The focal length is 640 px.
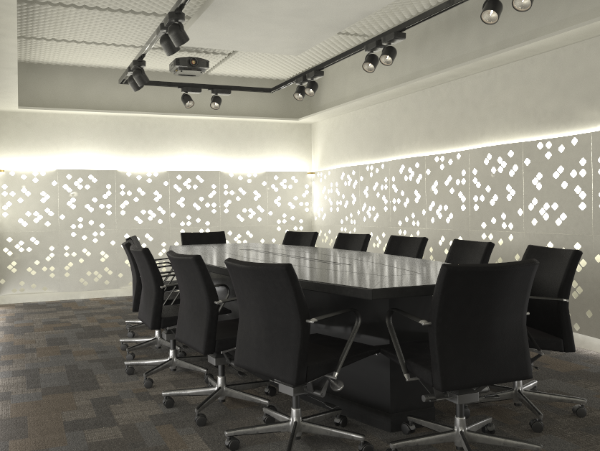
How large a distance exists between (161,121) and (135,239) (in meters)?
2.53

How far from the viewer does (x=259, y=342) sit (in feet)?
8.14

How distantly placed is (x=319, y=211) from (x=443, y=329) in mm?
5471

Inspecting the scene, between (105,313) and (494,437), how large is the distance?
4.34m

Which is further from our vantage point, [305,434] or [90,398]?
[90,398]

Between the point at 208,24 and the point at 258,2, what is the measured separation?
531mm

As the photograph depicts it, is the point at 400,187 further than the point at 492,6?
Yes

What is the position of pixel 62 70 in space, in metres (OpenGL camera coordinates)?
(-2.58, 1.69, -6.80)

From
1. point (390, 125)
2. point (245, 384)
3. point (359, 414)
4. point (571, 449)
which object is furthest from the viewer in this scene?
point (390, 125)

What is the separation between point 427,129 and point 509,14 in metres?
1.28

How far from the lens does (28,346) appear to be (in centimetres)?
450

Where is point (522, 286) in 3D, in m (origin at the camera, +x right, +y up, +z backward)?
(0.81, -0.22, -2.35)

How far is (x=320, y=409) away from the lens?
9.94ft

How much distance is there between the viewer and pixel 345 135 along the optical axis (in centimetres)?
722

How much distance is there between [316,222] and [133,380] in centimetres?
445

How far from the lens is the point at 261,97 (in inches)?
305

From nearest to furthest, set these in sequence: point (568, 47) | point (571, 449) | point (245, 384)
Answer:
1. point (571, 449)
2. point (245, 384)
3. point (568, 47)

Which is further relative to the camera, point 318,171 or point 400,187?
point 318,171

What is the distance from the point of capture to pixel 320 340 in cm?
272

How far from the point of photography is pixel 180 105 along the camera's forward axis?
24.1 feet

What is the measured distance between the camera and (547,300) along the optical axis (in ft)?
9.59

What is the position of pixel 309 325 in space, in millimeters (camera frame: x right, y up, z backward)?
(34, -368, -2350)

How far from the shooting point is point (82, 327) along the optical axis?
5201mm
